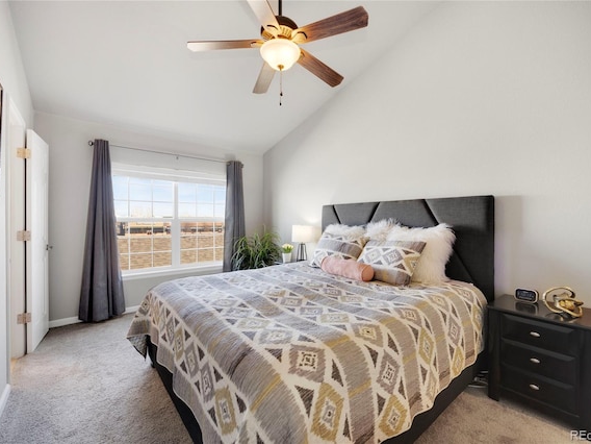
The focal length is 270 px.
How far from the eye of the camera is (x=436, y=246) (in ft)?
7.39

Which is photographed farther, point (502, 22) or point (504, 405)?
point (502, 22)

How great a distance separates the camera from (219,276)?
95.1 inches

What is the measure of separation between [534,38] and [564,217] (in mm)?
1397

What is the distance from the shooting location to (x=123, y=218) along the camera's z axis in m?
3.73

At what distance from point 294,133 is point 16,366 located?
4008 mm

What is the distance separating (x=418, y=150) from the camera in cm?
273

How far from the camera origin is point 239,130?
4051 mm

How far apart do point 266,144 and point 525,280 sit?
3.86 meters

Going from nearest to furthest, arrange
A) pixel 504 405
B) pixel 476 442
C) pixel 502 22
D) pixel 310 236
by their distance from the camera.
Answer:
pixel 476 442 → pixel 504 405 → pixel 502 22 → pixel 310 236

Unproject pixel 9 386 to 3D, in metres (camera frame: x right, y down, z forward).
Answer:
(-2.06, 1.18, 2.02)

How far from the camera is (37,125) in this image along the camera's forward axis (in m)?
3.13

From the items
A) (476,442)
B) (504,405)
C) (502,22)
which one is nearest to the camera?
(476,442)

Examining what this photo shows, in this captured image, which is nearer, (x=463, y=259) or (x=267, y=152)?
(x=463, y=259)

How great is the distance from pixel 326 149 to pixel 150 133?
2422mm

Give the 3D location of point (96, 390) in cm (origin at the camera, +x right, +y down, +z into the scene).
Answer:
(-146, 124, 204)

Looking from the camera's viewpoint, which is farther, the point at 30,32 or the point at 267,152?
the point at 267,152

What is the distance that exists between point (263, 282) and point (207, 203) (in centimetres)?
266

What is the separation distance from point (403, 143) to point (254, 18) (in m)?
1.86

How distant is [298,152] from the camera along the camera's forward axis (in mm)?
4215

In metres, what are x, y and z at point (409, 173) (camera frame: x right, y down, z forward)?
(1.21, -0.51, 2.81)

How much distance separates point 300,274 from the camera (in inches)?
99.6

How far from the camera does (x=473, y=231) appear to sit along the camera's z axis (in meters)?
2.25
